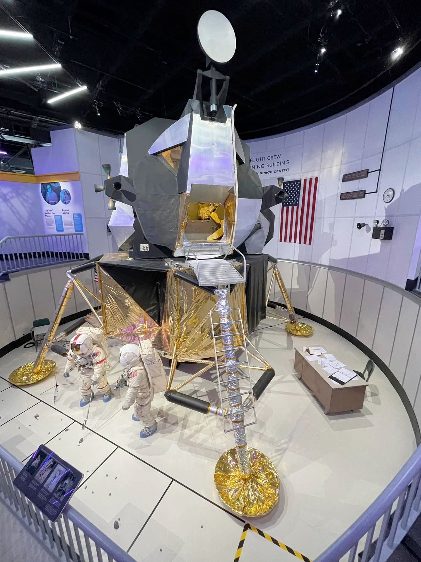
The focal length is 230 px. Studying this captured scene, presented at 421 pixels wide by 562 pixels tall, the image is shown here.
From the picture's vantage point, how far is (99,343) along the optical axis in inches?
152

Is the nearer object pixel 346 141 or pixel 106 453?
pixel 106 453

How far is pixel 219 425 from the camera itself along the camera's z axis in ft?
11.9

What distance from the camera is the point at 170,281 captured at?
11.9ft

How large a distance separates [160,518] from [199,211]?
5261 mm

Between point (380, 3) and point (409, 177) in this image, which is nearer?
point (380, 3)

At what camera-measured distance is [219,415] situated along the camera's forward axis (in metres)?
2.73

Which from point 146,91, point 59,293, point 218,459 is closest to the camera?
point 218,459

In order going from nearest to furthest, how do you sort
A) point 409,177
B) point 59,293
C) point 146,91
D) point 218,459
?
point 218,459
point 409,177
point 146,91
point 59,293

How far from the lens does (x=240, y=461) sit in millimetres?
2610

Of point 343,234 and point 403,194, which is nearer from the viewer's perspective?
point 403,194

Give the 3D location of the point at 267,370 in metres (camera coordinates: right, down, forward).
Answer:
(0.81, 1.26, 3.30)

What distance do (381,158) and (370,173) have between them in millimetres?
346

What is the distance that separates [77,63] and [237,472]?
7.31 meters

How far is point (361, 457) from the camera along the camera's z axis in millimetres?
3067

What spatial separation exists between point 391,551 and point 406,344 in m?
3.28

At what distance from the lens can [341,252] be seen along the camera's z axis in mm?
6010

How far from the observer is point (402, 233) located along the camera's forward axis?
14.5 feet

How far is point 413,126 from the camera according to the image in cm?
417

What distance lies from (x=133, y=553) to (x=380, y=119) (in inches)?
305

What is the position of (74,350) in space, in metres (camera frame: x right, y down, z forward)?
(-2.05, 1.05, 3.54)

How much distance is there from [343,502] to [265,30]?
6.57m

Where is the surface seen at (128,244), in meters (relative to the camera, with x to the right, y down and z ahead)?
(-1.72, -0.77, 4.92)
